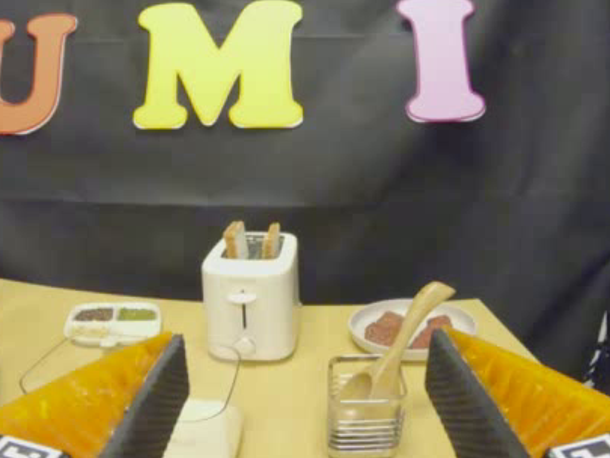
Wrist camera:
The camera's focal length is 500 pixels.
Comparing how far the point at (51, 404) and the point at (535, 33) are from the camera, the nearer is the point at (51, 404).
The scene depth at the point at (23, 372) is 574 mm.
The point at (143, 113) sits 949 mm from the camera.
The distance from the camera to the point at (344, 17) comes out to 937 mm.
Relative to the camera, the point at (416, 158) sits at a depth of 966 mm.
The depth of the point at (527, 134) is 959 mm.
